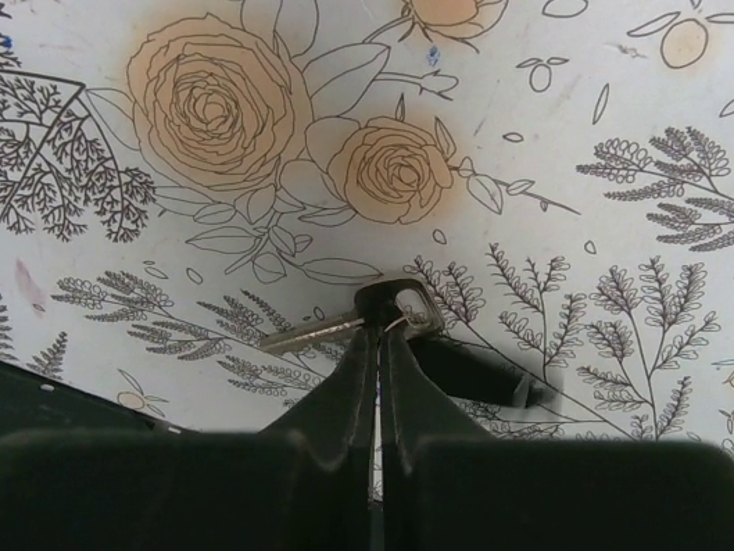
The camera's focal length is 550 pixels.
The dark-headed silver key located at (312,335) is at a depth of 6.1 inches.
Measured from the camera, the spot at (648,139) is 4.6 inches away.
Measured from the camera, the spot at (68,287) is 6.0 inches away.
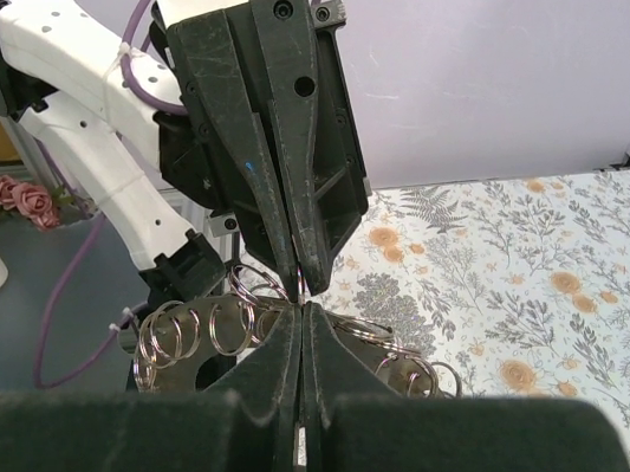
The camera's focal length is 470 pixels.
The spot at (328,246) is at a depth of 6.4 inches.
Measured from the camera, the spot at (545,360) is 22.1 inches away.
Measured from the camera, the spot at (402,176) is 34.7 inches away.
